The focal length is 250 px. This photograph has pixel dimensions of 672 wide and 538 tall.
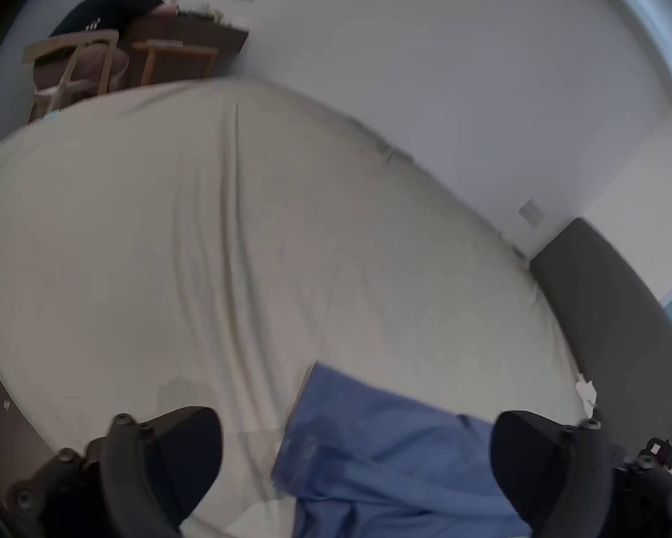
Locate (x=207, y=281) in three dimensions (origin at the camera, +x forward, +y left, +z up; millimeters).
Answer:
(258, 144, -12)

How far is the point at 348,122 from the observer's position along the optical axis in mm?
1214

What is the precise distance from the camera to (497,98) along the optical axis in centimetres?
91.1

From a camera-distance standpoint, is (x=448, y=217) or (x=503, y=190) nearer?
(x=448, y=217)

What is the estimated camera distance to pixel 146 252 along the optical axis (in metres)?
0.238

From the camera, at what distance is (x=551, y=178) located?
1.022 metres

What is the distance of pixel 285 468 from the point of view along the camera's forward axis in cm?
17.4

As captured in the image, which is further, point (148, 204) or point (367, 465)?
point (148, 204)

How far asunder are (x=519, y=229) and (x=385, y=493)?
5.300 ft

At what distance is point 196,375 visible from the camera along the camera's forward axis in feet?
0.638

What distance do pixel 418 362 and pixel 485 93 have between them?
1356mm

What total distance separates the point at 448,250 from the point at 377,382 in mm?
524

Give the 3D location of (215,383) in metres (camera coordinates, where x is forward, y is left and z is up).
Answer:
(0.199, 0.114, -0.103)

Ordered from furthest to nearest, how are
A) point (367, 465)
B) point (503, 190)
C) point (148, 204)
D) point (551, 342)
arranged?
point (503, 190) → point (551, 342) → point (148, 204) → point (367, 465)

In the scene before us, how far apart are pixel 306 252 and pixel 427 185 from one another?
97.9cm

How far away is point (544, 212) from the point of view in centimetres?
114.2

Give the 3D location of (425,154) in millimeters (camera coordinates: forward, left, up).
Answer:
(1212, -472, 630)

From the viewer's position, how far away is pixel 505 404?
35.5cm

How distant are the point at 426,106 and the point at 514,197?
72.3cm

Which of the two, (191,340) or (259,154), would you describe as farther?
(259,154)

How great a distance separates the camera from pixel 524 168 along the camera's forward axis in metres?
1.061

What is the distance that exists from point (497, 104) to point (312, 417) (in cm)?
149.8

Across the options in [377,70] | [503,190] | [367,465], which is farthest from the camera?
[503,190]
